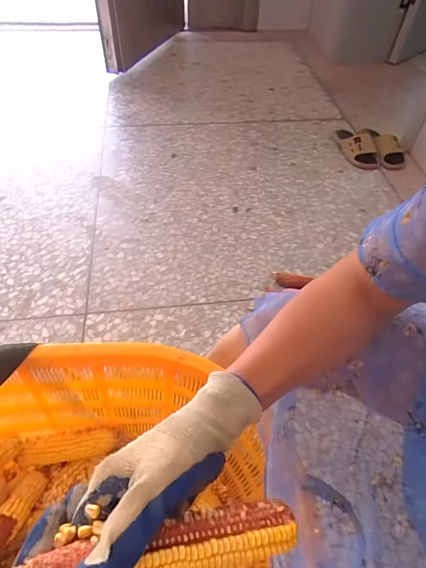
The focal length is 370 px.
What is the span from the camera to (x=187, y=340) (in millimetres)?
926

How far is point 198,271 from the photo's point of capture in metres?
1.069

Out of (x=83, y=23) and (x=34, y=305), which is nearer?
(x=34, y=305)

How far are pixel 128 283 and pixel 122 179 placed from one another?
0.526 meters

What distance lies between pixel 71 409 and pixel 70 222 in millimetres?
748

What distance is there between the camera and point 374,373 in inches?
15.67

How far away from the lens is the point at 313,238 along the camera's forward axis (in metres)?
1.187

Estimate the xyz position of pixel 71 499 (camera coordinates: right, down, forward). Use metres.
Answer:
(-0.104, 0.159, 0.271)

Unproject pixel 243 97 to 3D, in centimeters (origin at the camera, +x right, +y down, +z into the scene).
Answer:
(15.2, -92.5, 182.8)

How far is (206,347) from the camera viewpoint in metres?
0.908

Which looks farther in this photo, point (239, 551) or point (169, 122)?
point (169, 122)

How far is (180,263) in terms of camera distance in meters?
1.089

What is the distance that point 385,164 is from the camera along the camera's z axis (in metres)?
1.455

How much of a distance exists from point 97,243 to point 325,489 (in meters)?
0.937

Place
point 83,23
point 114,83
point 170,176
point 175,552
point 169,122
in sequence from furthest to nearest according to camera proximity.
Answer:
point 83,23
point 114,83
point 169,122
point 170,176
point 175,552

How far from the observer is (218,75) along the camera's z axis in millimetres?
2098

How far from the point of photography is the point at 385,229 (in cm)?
31.6

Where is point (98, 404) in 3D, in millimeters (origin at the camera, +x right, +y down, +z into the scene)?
(-192, 202, 622)

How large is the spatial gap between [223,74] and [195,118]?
58.2 cm

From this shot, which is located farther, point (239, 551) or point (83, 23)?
point (83, 23)

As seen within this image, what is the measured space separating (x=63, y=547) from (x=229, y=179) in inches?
50.11

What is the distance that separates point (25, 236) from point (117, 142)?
2.023 feet

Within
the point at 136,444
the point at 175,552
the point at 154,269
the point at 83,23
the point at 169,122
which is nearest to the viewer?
the point at 175,552
